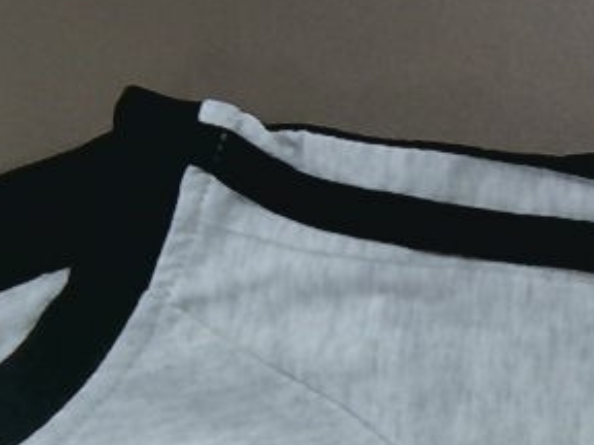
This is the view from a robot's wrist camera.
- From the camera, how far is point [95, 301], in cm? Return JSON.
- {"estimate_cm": 24.1}
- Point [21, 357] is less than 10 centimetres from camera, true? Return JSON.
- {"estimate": false}
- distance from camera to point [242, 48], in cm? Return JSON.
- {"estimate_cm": 24.8}
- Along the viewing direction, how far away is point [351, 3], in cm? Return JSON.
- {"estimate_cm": 24.1}
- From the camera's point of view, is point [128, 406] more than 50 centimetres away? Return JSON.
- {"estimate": false}
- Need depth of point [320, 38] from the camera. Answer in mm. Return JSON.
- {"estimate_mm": 241}
